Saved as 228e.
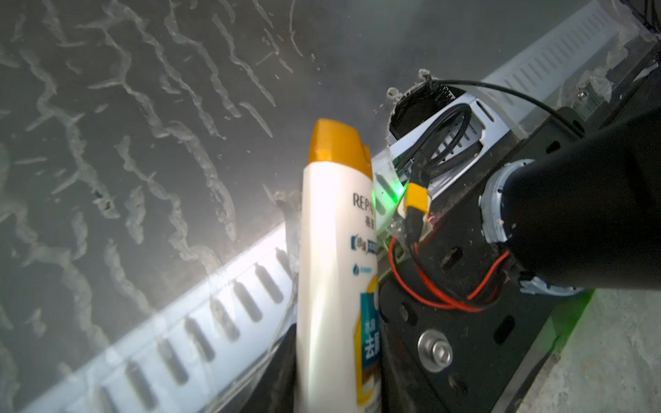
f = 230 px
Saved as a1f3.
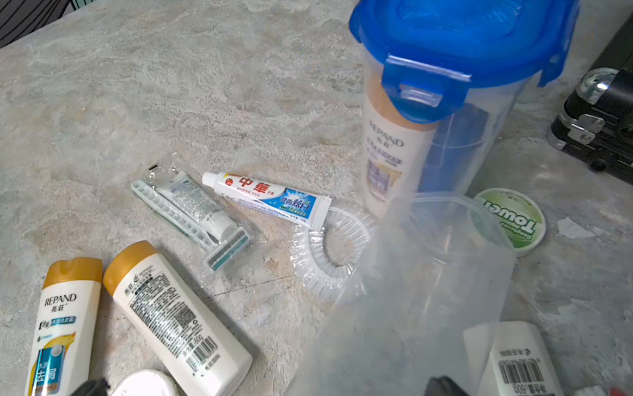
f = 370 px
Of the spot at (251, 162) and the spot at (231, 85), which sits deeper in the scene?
The spot at (231, 85)
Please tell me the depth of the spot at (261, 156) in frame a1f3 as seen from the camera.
32 cm
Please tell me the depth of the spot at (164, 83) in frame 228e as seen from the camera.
13 cm
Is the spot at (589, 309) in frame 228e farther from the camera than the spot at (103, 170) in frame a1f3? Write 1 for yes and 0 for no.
0
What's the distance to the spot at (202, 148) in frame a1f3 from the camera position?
33 cm
